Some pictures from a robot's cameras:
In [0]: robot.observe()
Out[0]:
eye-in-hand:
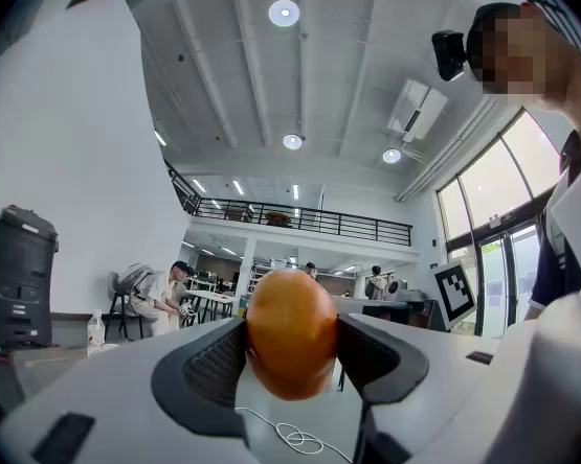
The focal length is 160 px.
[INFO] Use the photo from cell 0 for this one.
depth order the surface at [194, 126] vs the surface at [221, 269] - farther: surface at [221, 269]
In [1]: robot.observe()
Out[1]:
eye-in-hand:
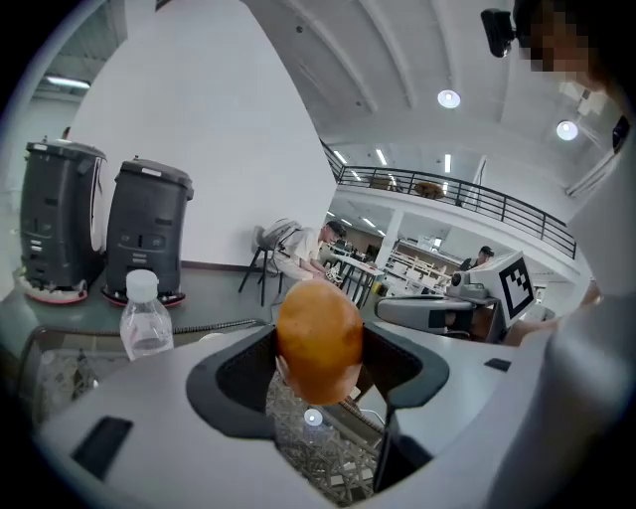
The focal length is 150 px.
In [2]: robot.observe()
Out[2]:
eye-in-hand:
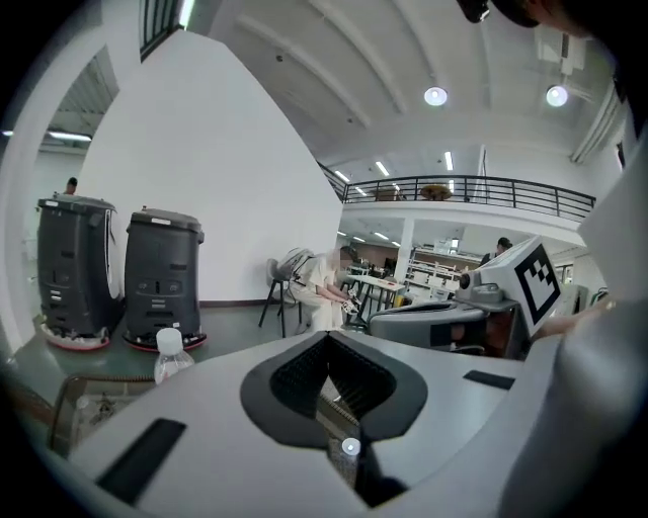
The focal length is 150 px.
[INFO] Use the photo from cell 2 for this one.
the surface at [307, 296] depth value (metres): 1.50
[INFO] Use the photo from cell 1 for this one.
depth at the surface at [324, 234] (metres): 1.59
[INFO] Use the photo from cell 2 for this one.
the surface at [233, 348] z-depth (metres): 1.12
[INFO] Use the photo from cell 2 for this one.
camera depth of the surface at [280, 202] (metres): 2.09
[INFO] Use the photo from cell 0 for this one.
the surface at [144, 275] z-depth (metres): 1.38
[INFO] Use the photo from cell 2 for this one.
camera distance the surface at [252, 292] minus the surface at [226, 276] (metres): 0.30
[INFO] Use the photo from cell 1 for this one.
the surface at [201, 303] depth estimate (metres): 1.12
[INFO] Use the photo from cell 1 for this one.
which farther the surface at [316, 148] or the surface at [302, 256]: surface at [316, 148]
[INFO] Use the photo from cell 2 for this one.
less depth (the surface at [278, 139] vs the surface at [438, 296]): surface at [278, 139]
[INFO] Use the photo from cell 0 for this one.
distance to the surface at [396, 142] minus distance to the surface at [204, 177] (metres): -2.65
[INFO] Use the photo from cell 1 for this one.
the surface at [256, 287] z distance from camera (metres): 1.84
